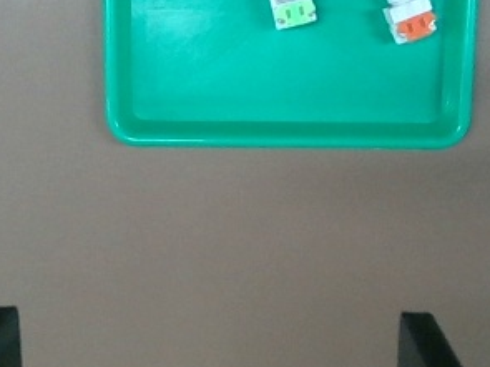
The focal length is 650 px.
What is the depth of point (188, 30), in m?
0.606
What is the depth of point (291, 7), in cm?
57.3
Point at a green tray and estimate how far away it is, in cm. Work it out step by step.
Location: (203, 73)
Edge pixels: (106, 4), (476, 7)
Span in pixels = √((476 − 106)² + (7 − 4)²) = 370 px
Physical span ≈ 33.5 cm
Distance from the camera = focal length × physical span ÷ span in pixels = 650 × 33.5 ÷ 370 = 58.9 cm
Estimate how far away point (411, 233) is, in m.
0.639
